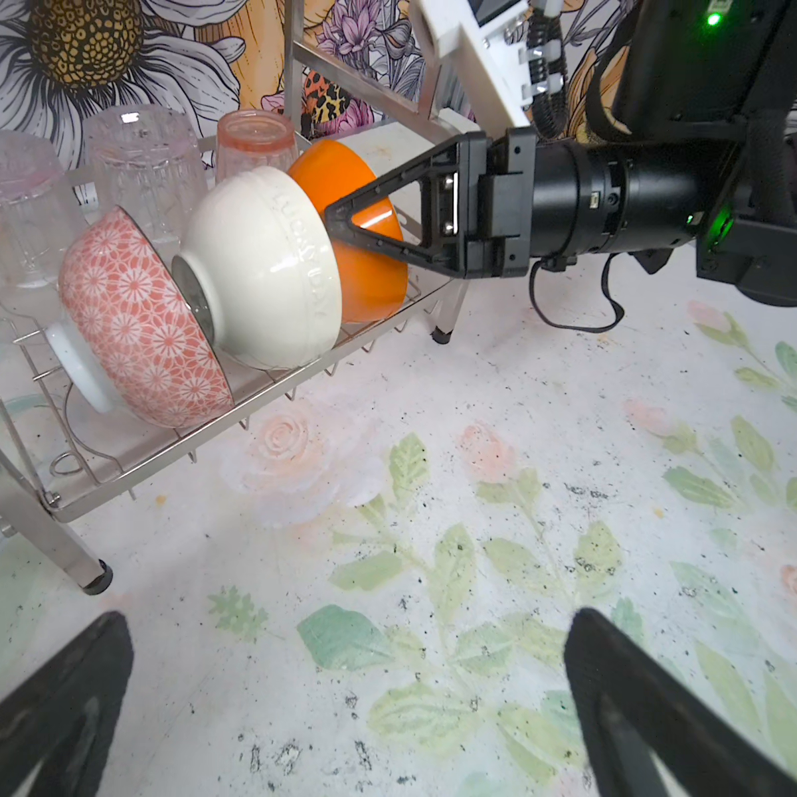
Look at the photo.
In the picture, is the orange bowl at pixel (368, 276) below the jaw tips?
Nope

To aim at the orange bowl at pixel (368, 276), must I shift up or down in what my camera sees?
Up

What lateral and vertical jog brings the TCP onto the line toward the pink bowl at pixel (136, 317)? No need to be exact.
9 centimeters left, then 2 centimeters up

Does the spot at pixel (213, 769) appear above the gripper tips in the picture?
Nope

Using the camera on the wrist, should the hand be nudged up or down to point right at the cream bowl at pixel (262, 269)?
Up

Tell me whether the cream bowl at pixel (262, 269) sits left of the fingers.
Yep

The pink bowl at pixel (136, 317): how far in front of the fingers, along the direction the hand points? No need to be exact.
12 centimeters

